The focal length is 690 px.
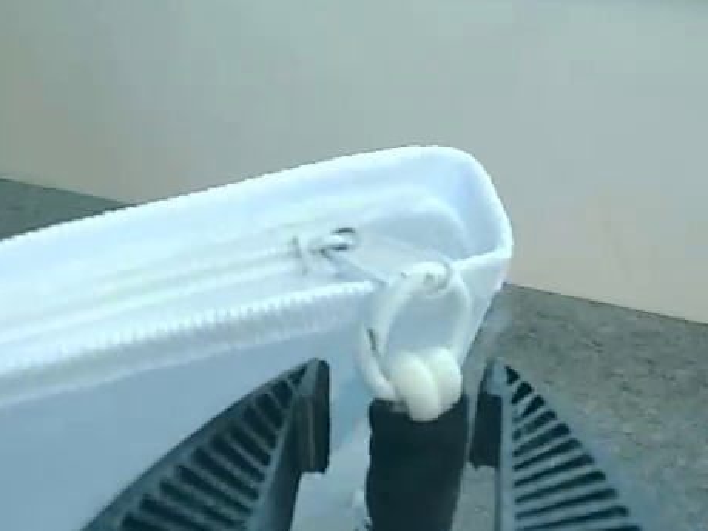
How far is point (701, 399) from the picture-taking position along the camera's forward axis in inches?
15.04

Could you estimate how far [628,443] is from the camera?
349 mm

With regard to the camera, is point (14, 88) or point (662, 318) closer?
point (662, 318)

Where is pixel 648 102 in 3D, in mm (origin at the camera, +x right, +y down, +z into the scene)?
(177, -98, 409)

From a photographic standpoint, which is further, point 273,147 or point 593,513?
point 273,147

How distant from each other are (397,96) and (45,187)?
12.27 inches

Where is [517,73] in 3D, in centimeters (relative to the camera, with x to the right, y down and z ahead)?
(10.2, -11.9, 42.6)

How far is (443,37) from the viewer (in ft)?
1.41

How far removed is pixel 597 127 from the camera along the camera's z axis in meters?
0.42

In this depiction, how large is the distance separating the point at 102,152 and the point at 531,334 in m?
0.36

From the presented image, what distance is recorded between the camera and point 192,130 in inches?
20.39

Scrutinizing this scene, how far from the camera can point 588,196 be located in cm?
44.2

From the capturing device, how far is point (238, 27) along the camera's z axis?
473mm

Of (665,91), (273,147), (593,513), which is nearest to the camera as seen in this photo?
(593,513)

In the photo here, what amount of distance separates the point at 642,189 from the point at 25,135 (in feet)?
1.54

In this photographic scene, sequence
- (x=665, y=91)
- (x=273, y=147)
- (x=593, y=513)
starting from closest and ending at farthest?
(x=593, y=513), (x=665, y=91), (x=273, y=147)

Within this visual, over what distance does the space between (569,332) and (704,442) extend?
0.10 m

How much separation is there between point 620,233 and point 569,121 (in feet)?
0.27

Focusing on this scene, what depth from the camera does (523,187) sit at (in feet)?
1.48

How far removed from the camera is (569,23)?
40.4cm

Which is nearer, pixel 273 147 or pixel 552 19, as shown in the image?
pixel 552 19

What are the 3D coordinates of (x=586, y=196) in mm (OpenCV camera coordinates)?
(150, -44, 442)

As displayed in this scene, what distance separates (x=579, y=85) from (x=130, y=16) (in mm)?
314
